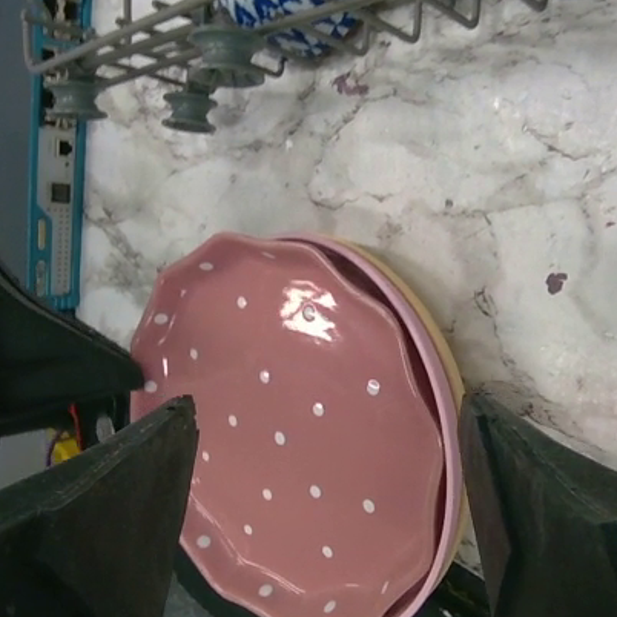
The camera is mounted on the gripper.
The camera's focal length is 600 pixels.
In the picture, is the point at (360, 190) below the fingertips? No.
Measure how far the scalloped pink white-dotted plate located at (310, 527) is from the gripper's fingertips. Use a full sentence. From the end effector fingertips to the scalloped pink white-dotted plate located at (310, 527) it is 16.9 cm.
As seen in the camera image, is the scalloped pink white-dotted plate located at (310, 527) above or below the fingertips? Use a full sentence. The scalloped pink white-dotted plate located at (310, 527) appears below the fingertips in the camera image.
